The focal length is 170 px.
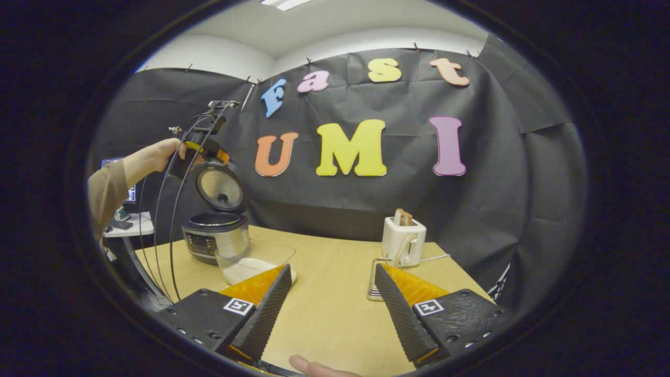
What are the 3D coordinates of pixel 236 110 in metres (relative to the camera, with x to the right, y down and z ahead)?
(-0.734, -0.809, 0.973)

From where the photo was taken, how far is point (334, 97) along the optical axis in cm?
79.8

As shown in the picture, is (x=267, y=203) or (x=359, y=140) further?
(x=267, y=203)

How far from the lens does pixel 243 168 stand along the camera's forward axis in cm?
103.0

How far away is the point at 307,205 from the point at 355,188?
0.901 feet

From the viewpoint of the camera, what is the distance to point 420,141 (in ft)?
2.22

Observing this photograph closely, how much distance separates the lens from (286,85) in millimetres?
902

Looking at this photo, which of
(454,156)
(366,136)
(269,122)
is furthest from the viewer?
(269,122)

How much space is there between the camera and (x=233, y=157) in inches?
39.95

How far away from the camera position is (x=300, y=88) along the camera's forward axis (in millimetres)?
875

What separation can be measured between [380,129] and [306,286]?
798mm

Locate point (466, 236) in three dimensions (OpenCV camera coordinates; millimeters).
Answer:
(649, 180, 641)

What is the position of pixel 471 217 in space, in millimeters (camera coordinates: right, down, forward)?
(655, 69, 624)

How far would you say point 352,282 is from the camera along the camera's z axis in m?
0.46

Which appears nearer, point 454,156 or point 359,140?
point 454,156

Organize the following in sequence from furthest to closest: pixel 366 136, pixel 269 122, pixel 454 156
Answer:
pixel 269 122, pixel 366 136, pixel 454 156

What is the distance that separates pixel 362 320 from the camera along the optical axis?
28.5 centimetres

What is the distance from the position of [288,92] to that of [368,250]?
117.8 centimetres

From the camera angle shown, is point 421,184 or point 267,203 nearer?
point 421,184

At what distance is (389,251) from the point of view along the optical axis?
1.859 ft

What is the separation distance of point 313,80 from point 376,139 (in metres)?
0.65

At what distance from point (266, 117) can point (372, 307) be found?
50.16 inches

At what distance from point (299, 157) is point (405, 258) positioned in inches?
30.04
